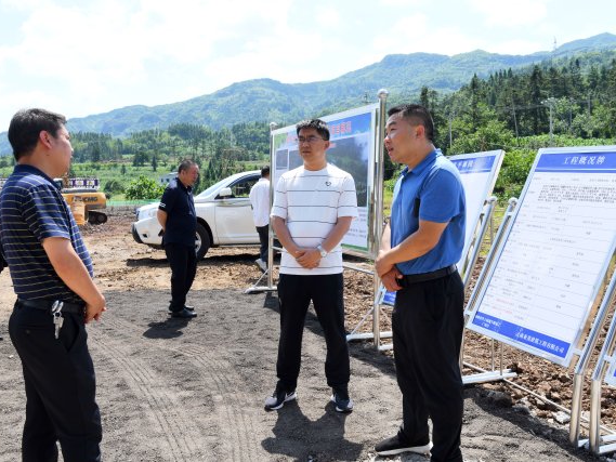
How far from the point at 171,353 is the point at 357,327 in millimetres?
1798

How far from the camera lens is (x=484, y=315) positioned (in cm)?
391

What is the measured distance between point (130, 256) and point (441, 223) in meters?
11.1

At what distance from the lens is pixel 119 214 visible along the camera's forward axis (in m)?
29.7

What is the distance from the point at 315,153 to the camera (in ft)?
12.4

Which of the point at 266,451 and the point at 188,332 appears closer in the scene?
the point at 266,451

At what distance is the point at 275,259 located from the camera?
37.7ft

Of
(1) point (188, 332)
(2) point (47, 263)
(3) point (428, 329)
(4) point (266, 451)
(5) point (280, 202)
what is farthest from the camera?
(1) point (188, 332)

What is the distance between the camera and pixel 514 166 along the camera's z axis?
40.0 m

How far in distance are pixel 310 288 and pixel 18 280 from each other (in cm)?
192

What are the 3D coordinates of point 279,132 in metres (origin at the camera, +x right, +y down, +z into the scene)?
(-0.38, -1.35, 7.68)

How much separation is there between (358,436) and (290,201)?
61.9 inches

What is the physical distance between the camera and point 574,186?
350 cm

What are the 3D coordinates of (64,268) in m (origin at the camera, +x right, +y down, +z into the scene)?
(-0.96, 0.15, 2.20)

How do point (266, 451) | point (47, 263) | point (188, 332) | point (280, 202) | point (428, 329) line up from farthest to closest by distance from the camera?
point (188, 332) → point (280, 202) → point (266, 451) → point (428, 329) → point (47, 263)

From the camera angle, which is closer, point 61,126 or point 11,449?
point 61,126

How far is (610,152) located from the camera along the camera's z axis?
3.31 meters

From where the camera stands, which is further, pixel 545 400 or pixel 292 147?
pixel 292 147

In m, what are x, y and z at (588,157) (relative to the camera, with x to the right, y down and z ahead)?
(1.72, -0.45, 3.47)

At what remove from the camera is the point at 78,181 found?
32598 mm

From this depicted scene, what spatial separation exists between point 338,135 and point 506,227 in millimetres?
2428

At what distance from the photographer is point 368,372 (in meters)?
4.66

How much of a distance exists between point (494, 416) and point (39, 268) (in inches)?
114
